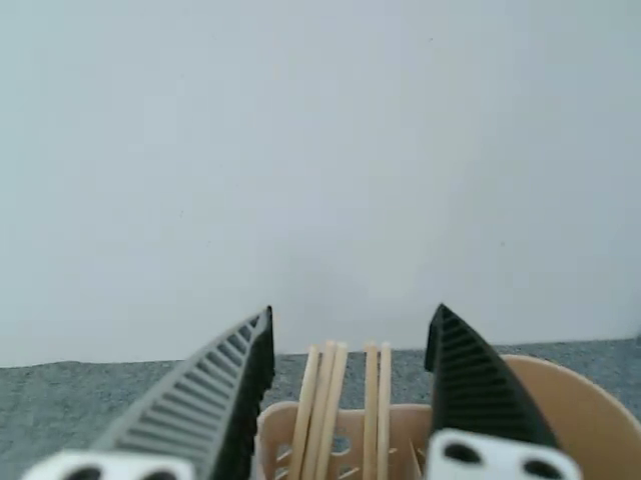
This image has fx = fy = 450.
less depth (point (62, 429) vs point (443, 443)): Point (443, 443).
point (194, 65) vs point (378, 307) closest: Point (194, 65).
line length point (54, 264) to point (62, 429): 13.1 cm.
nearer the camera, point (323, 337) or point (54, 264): Point (54, 264).
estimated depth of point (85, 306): 38.1 cm.
